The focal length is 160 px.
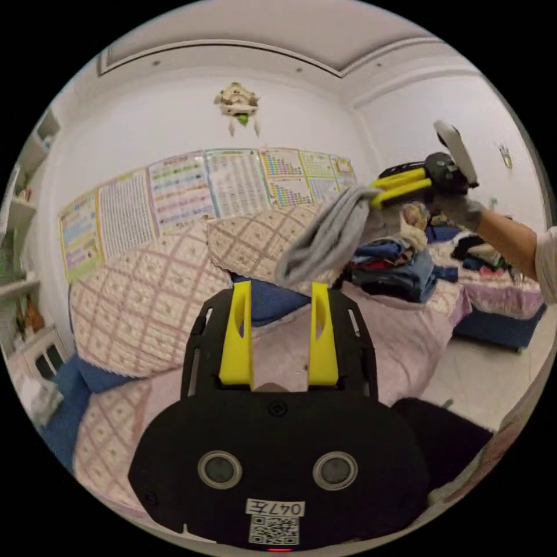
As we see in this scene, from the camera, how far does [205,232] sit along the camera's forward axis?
120.0 cm

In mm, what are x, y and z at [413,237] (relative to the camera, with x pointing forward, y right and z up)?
(790, 832, 292)

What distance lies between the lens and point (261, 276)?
1.20 m

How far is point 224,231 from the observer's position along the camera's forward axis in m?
1.22

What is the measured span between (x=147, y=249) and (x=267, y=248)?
0.93 m

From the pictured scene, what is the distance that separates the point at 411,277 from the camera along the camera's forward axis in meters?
0.83

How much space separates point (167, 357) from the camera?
83.6 cm

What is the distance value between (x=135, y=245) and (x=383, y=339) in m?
2.15

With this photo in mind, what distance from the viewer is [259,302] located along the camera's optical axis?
1.19 meters

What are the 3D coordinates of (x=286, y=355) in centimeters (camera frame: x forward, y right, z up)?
(83.1, 3.7, -38.2)

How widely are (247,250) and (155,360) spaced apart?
1015mm

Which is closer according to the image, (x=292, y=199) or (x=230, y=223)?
(x=230, y=223)

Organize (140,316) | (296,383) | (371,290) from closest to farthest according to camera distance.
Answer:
(296,383) < (140,316) < (371,290)

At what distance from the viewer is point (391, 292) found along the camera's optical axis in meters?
1.00

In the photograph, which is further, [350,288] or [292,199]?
[292,199]

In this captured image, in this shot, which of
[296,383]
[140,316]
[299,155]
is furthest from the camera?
[299,155]

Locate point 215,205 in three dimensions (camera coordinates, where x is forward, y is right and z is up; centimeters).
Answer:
(156.3, -69.3, 84.8)

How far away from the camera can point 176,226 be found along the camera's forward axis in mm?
1409

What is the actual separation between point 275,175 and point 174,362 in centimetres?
217.7

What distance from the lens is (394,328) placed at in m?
0.77

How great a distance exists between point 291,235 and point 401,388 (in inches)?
49.46

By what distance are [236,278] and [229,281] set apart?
2.31 inches
